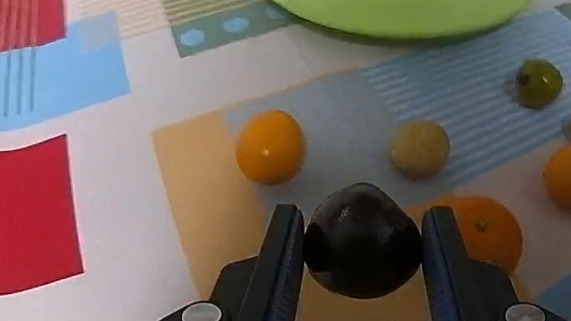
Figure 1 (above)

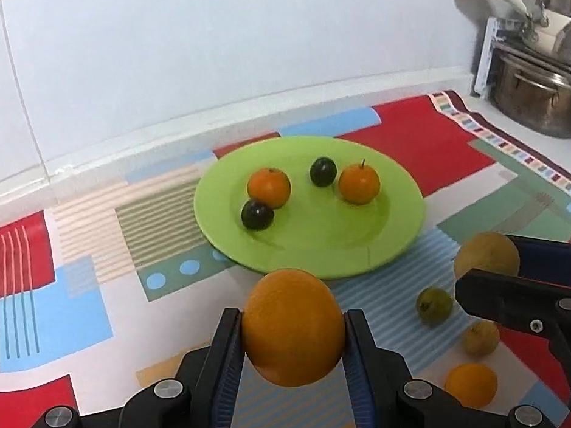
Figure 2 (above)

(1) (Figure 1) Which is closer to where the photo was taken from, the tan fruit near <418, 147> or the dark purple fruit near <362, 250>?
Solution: the dark purple fruit
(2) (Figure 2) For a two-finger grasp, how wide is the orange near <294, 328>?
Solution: roughly 31mm
